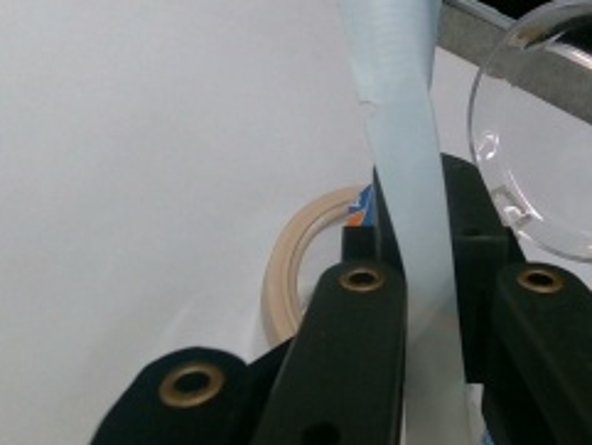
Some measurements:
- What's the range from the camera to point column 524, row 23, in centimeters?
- Maybe 14.7 centimeters.
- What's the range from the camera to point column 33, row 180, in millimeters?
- 282 millimeters or so.
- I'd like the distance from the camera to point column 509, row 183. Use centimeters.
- Its depth is about 17.6 centimeters.
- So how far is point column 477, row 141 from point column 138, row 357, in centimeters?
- They're about 17.1 centimeters apart.
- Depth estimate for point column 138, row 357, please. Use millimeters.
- The depth is 247 millimeters.
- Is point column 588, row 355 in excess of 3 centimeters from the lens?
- yes
